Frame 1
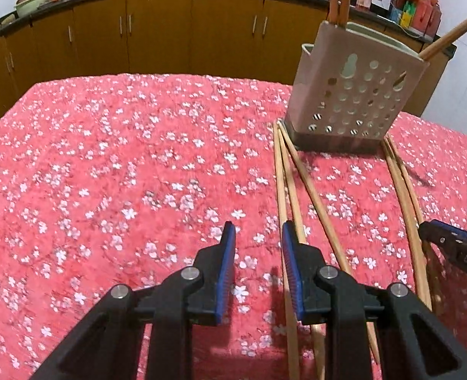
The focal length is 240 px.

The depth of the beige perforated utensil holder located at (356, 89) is 19 cm.
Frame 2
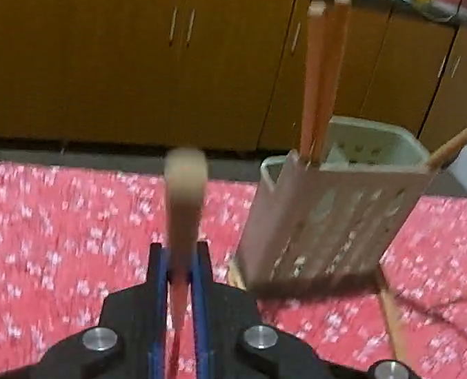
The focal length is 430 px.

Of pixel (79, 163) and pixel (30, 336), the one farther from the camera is pixel (79, 163).
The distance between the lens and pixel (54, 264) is 32 cm.
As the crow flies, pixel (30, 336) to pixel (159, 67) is 123 cm.
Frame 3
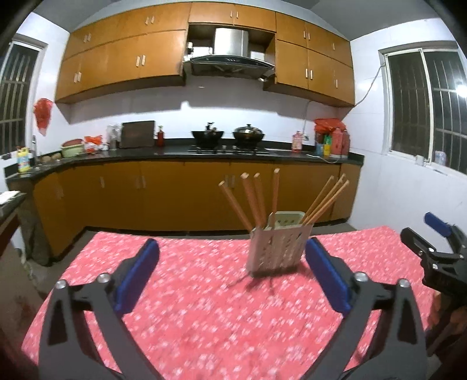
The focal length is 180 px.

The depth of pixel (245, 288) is 35 cm.
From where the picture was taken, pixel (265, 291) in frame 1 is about 15 cm away.
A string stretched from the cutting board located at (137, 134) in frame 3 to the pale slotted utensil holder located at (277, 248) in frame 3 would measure 189 cm.
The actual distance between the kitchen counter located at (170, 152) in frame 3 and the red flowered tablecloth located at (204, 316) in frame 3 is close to 136 cm.
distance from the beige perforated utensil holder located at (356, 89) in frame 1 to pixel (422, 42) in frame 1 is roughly 168 cm
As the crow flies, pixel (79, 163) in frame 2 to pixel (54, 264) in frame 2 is 122 cm.
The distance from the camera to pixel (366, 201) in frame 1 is 21 cm.
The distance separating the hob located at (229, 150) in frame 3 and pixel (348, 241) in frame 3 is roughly 124 cm.
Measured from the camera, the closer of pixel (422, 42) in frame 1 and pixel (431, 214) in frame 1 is pixel (431, 214) in frame 1.
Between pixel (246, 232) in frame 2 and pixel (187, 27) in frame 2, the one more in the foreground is pixel (246, 232) in frame 2.
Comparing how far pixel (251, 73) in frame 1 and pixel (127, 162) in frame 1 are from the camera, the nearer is pixel (127, 162) in frame 1.
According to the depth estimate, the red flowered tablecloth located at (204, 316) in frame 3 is 27 cm from the camera.
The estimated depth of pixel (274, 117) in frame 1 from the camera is 28 cm.
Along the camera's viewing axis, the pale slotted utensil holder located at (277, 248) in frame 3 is 36 cm out.
